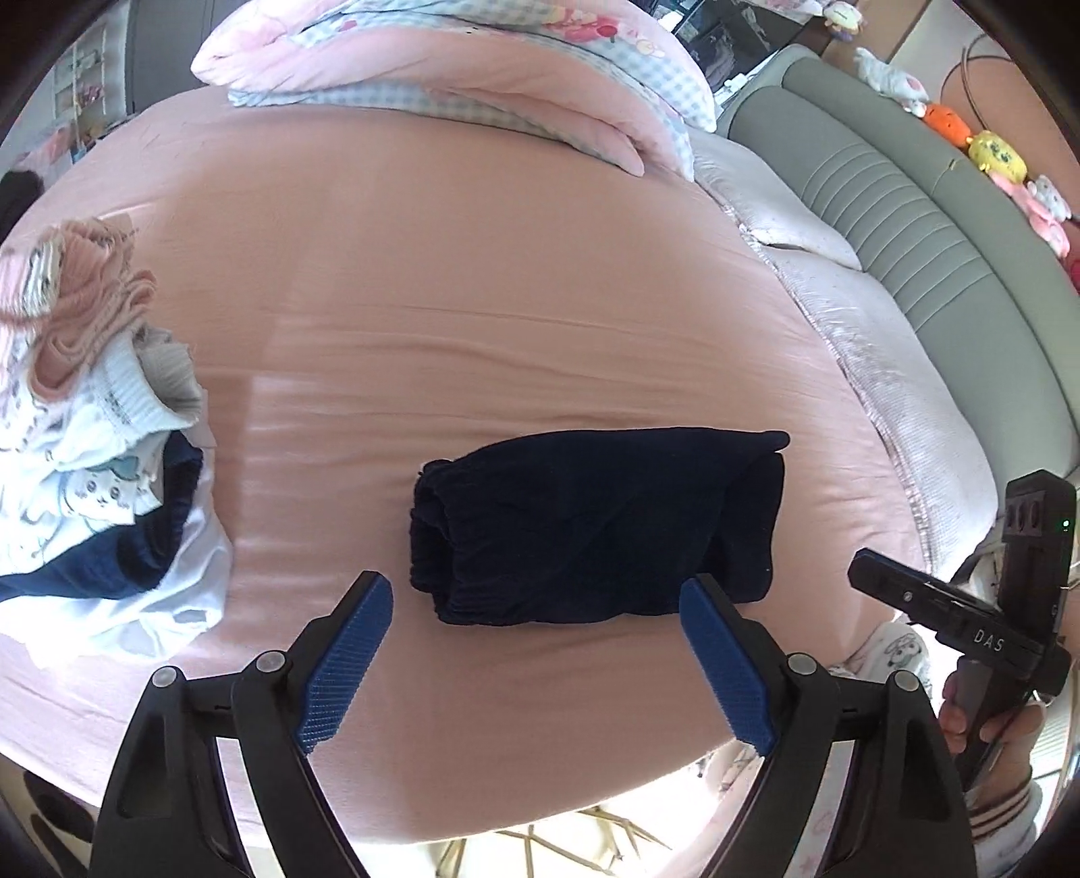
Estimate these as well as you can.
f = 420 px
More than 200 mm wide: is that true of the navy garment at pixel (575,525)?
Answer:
no
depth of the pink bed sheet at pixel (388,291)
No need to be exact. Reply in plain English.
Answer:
The depth of the pink bed sheet is 309 mm.
